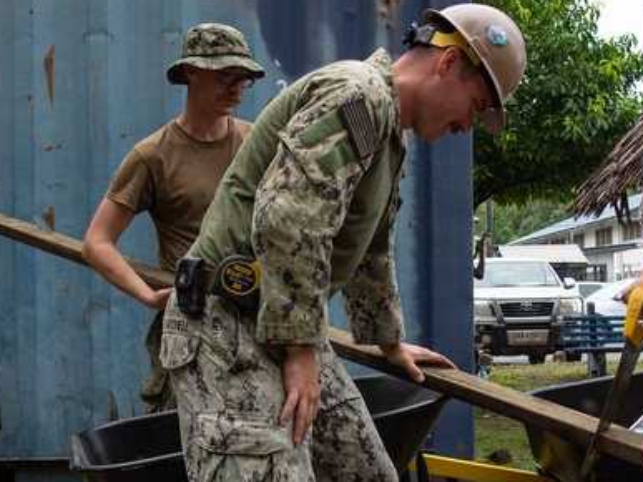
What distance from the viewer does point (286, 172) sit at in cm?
254

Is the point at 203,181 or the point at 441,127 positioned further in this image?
the point at 203,181

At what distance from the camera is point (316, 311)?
258cm

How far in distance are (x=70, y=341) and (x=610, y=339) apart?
872cm

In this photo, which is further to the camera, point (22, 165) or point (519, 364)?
point (519, 364)

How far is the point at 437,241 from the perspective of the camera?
19.6ft

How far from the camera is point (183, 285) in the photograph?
272 cm

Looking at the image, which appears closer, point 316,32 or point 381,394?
point 381,394

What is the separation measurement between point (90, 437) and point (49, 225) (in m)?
2.79

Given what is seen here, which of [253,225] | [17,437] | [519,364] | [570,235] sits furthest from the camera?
[570,235]

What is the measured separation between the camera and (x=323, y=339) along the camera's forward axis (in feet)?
8.65

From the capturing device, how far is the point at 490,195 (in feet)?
50.3

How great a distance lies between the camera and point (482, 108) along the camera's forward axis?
281 cm

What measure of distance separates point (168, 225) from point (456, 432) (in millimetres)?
2393

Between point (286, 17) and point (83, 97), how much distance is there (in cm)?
105

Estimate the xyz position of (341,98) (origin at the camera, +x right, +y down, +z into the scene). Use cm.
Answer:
(5, -30, 258)

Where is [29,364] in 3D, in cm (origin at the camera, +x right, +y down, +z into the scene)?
(-138, 60, 593)

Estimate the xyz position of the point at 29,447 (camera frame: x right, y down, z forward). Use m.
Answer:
(-1.39, 1.00, 5.91)

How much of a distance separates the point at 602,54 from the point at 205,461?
12.8m

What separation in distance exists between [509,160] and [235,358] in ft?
39.8

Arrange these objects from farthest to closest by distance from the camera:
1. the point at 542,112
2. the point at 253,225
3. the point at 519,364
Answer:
1. the point at 519,364
2. the point at 542,112
3. the point at 253,225

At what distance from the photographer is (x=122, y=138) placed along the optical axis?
601 cm

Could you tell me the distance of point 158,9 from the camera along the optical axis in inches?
239
